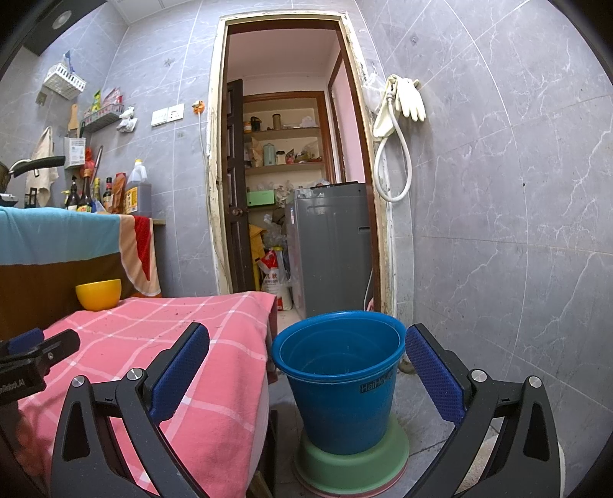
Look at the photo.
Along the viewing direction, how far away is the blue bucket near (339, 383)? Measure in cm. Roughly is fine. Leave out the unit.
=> 31
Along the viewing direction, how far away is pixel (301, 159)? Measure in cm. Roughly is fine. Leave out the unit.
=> 218
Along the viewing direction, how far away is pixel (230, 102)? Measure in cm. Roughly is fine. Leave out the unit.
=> 163
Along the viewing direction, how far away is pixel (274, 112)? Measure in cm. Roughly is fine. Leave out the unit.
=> 214
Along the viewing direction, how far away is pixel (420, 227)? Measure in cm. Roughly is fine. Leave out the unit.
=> 90
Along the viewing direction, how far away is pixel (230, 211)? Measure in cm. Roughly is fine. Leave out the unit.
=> 168
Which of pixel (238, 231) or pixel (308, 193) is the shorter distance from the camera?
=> pixel (308, 193)
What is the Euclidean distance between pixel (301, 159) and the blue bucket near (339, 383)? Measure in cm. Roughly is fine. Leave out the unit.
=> 218
